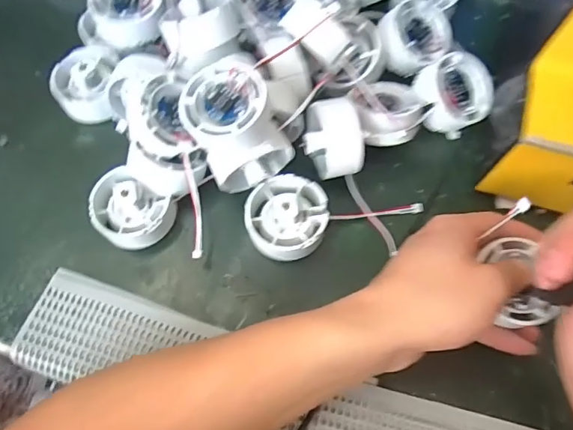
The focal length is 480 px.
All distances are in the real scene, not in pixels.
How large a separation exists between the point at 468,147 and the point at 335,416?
222 millimetres

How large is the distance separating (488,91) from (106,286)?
1.026ft

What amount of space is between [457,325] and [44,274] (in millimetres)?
268

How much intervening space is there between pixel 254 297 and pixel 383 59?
21.0cm

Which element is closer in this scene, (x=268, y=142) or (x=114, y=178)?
(x=268, y=142)

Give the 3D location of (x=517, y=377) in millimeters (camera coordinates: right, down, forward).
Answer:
(147, 103, 302)

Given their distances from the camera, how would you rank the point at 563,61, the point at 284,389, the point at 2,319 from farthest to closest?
the point at 2,319 > the point at 563,61 > the point at 284,389

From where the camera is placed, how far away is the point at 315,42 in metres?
0.318

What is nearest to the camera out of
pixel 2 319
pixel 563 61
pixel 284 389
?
pixel 284 389

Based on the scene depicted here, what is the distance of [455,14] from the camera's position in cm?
41.7

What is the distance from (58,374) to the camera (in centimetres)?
29.9

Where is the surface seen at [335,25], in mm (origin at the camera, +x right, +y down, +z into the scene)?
(33, -126, 316)

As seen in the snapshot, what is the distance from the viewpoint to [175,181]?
13.42 inches

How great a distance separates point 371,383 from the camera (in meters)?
0.295

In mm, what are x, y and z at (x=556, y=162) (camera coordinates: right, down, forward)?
(165, -32, 291)

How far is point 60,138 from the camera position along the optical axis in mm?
372

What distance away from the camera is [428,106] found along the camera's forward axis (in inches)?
13.55

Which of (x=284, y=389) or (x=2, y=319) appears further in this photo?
(x=2, y=319)

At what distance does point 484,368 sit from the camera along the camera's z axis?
30.6 centimetres

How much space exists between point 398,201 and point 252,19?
6.71 inches

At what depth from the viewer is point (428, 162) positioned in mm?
364

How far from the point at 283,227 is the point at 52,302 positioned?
163 mm

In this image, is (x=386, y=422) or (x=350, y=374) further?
(x=386, y=422)
